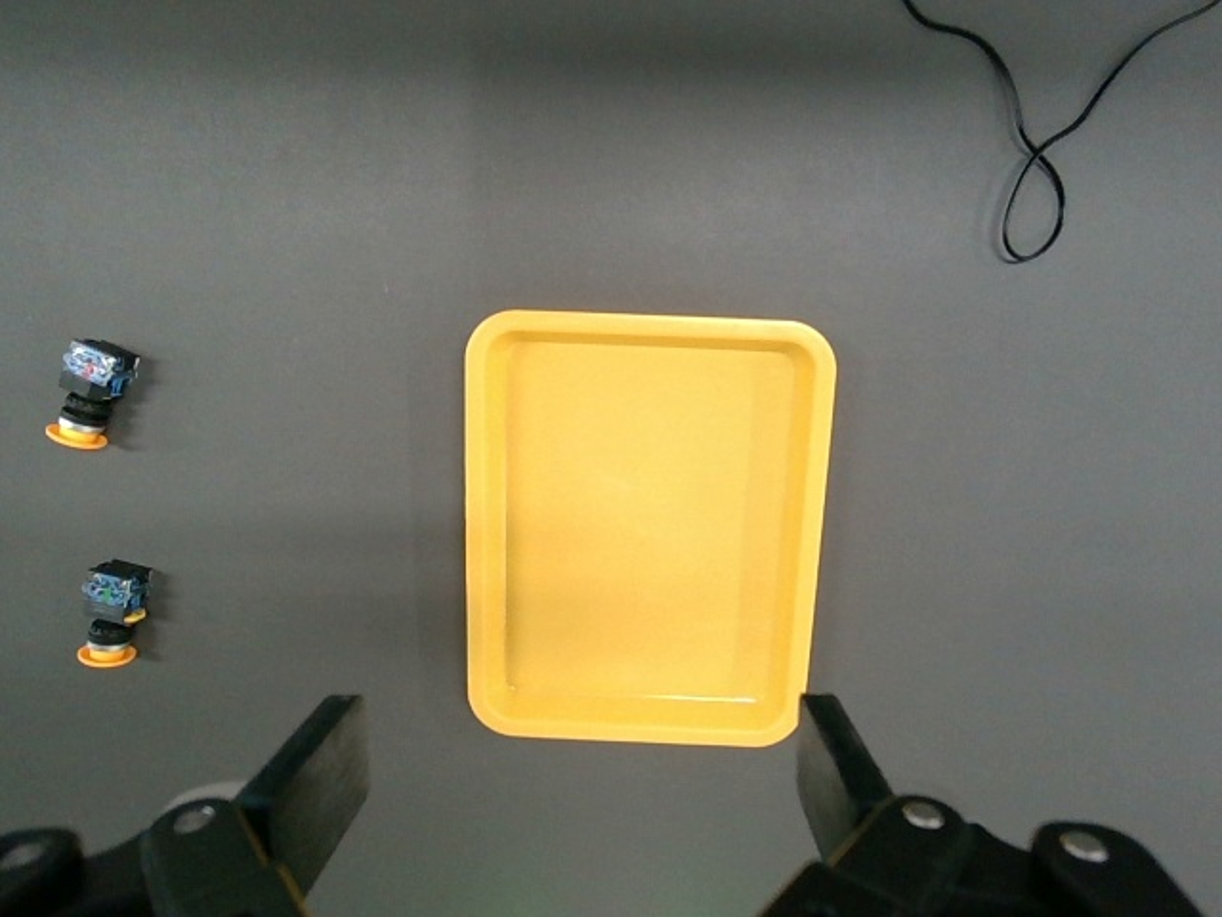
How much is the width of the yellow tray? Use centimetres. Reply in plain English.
The real width of the yellow tray is roughly 26.4 cm.

